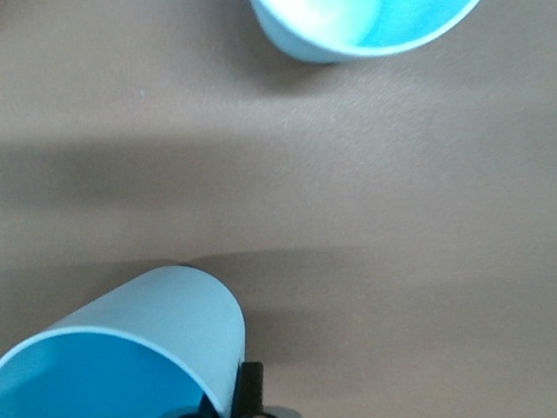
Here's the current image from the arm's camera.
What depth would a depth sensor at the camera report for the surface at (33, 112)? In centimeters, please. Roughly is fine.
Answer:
19
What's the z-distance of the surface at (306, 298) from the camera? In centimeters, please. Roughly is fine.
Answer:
22
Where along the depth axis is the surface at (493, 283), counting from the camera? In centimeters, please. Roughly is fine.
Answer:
22
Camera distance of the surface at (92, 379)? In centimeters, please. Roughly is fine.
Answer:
17
